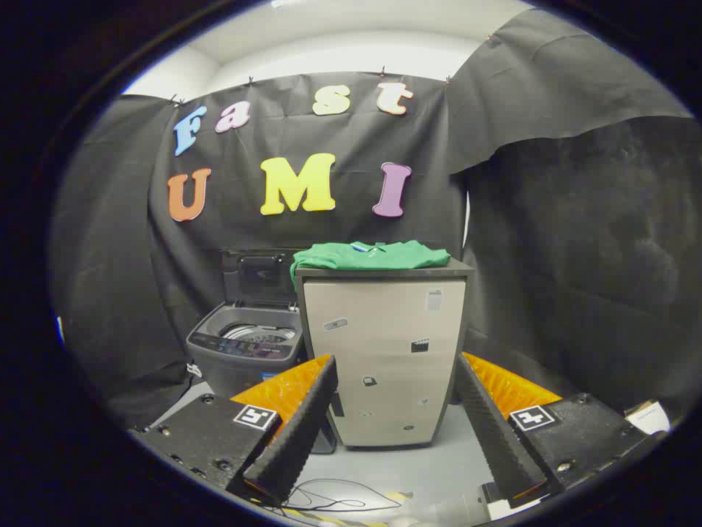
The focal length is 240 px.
- the grey top-loading washing machine at [248, 348] z distance from camera: 22.1 in
- depth of the folded green garment at [368, 255]: 22.0 in
- how much farther the point at [379, 223] is than the beige cabinet at [383, 351]: 22.7 in
- estimated depth of the point at [385, 196]: 41.6 in
- more distant of the point at [462, 240] / the point at [598, 269]: the point at [462, 240]
- the point at [438, 149] depth: 38.0 in
- sensor-to-point at [393, 136] distance: 38.0 in
- the point at [519, 170] camera distance: 22.4 in
